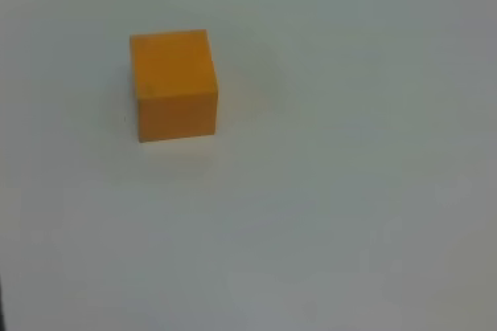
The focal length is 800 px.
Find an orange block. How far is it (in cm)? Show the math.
Location: (175, 81)
Opposite edges: (171, 33), (180, 136)
Apparent span = sqrt((180 - 171)**2 + (136 - 33)**2) = 103 px
True span ~ 5.3 cm
Depth = focal length * true span / apparent span = 800 * 5.3 / 103 = 41.2 cm
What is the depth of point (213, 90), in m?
0.384
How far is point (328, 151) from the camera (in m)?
0.412
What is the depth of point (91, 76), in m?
0.437
